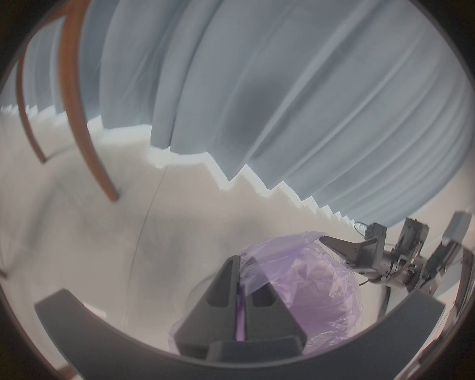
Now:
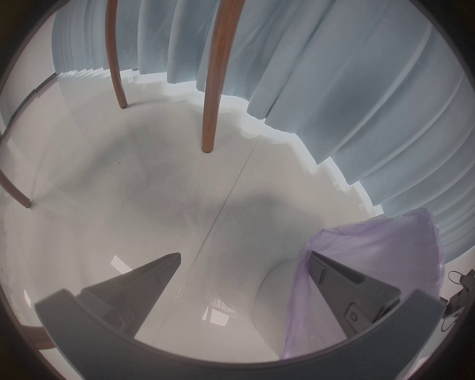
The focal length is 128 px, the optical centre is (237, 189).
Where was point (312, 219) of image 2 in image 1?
[228, 236]
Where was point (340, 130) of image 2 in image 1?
[242, 146]
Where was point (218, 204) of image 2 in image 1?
[132, 250]
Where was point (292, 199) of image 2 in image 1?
[203, 224]
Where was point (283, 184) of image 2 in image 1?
[193, 212]
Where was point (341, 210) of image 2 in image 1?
[262, 217]
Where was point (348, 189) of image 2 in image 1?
[270, 193]
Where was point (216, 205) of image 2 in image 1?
[130, 251]
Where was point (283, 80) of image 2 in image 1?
[174, 109]
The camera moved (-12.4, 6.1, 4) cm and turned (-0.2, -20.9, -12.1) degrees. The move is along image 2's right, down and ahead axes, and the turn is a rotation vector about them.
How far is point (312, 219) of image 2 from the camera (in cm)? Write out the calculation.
Match in image 1: (228, 236)
Lens distortion: too large to triangulate
Depth ≈ 30.3 cm
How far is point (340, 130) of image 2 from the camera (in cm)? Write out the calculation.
Match in image 1: (242, 146)
Lens distortion: too large to triangulate
Depth ≈ 27.3 cm
